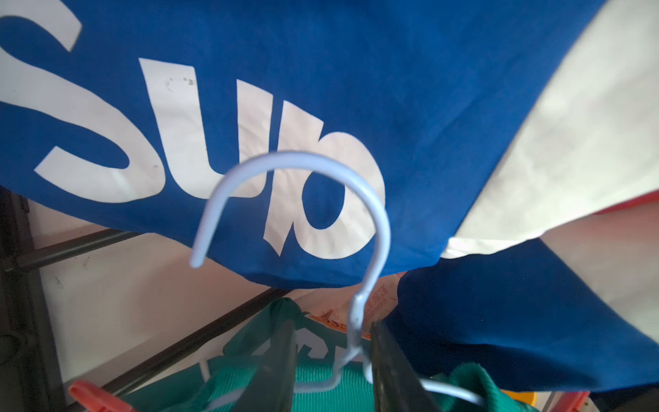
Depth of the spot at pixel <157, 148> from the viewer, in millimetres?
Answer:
136 millimetres.
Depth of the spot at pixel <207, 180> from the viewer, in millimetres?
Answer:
157 millimetres.
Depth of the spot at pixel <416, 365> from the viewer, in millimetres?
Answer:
218 millimetres.
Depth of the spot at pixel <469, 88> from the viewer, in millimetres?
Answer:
79 millimetres.
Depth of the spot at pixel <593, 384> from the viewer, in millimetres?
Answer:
122 millimetres.
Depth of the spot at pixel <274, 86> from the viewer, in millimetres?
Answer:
111 millimetres.
